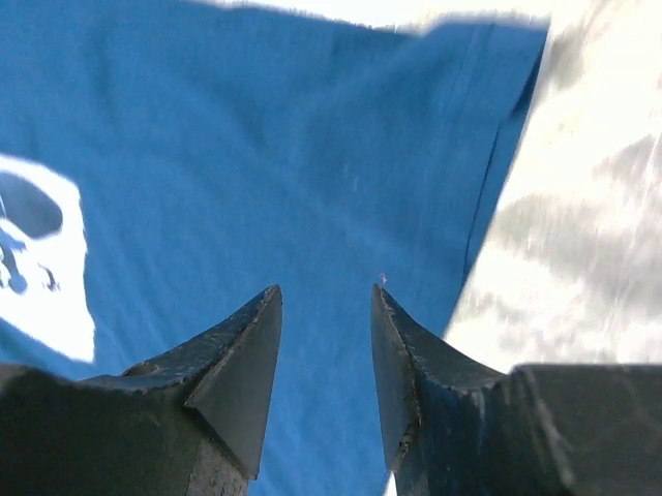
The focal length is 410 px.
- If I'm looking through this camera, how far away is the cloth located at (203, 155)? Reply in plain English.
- Around 240 mm.
